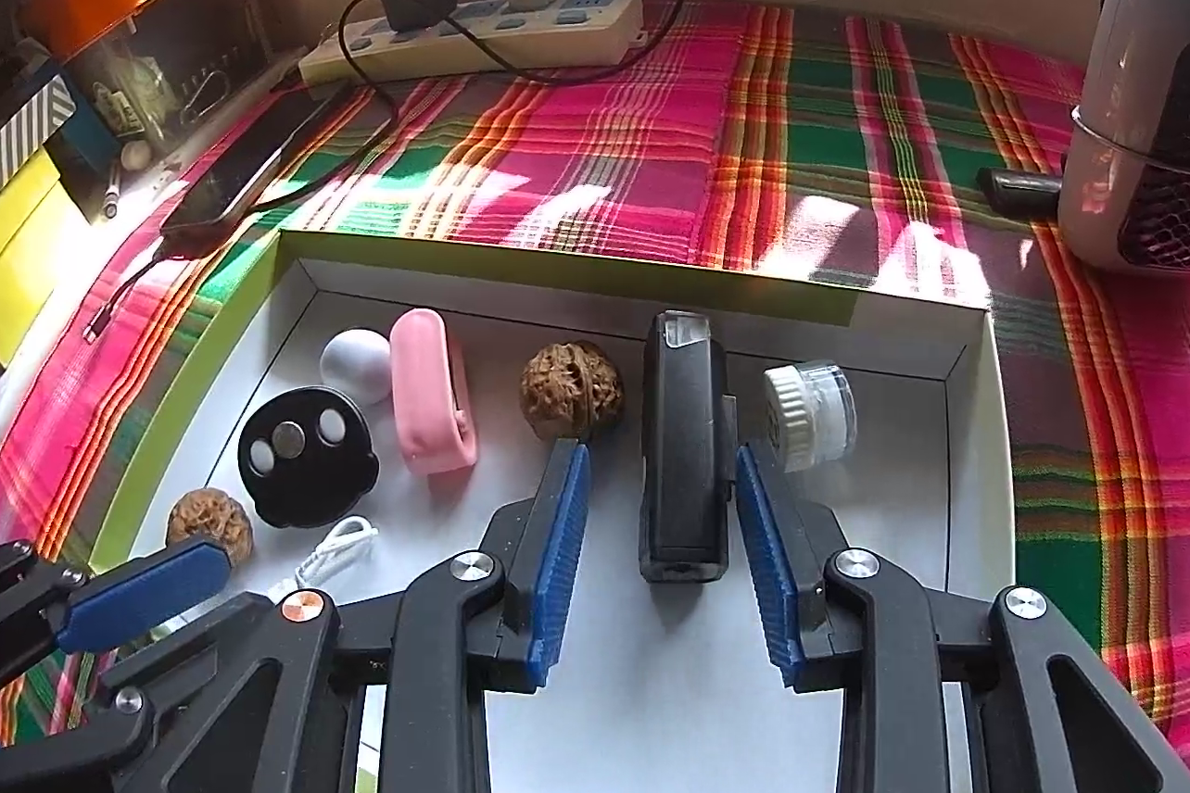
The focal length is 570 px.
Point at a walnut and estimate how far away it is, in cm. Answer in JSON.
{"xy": [571, 390], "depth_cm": 14.3}
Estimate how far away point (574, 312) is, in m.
0.174
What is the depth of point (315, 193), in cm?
26.0
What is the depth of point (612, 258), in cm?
15.5
